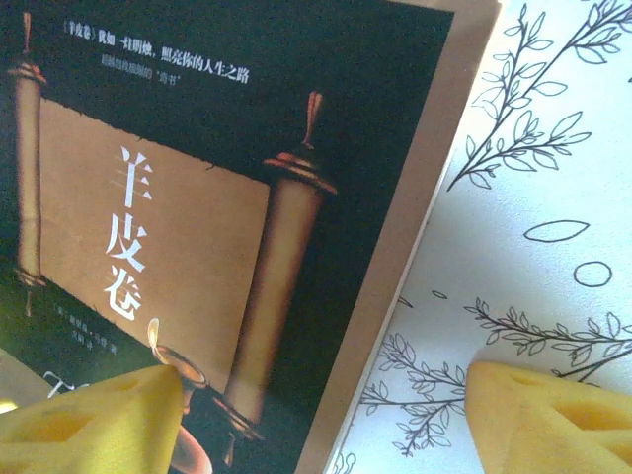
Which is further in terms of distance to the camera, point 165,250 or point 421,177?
point 165,250

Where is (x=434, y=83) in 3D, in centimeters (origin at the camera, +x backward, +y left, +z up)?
(-7.8, -2.3, 3.1)

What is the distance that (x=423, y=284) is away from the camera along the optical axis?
0.294 feet

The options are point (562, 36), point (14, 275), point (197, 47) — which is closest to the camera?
point (562, 36)

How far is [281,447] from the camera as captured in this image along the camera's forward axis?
112mm

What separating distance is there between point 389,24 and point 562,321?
7.1cm

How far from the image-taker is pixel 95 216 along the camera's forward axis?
0.123 metres

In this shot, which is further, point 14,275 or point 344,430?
point 14,275

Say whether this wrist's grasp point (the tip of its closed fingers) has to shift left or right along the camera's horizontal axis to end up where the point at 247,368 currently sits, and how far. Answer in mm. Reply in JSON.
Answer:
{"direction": "left", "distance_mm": 22}

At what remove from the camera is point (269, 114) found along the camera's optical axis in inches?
3.64

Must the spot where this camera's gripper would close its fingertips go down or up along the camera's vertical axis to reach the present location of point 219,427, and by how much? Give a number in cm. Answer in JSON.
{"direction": "down", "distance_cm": 2.4}

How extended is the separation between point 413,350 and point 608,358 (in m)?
0.040

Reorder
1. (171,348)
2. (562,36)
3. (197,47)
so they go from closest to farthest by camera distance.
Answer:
(562,36) < (197,47) < (171,348)

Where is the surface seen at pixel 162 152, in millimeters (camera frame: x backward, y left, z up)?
(-107, 44, 23)

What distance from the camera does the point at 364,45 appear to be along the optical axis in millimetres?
81

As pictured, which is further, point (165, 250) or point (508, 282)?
point (165, 250)

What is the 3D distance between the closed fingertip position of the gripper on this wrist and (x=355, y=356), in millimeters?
11

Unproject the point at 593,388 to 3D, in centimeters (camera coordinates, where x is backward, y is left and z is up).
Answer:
(-7.5, -5.4, -3.0)

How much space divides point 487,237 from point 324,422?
6.7 centimetres

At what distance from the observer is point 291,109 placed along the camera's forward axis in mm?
90

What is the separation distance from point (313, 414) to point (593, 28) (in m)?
0.106

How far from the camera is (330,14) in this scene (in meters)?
0.082

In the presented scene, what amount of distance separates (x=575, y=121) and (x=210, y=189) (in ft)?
0.274

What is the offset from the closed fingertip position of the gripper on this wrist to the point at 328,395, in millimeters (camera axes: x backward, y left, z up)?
(-12, -1, -8)

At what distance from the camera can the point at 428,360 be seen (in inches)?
3.67

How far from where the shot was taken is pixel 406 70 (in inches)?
3.11

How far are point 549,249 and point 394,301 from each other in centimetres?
3.5
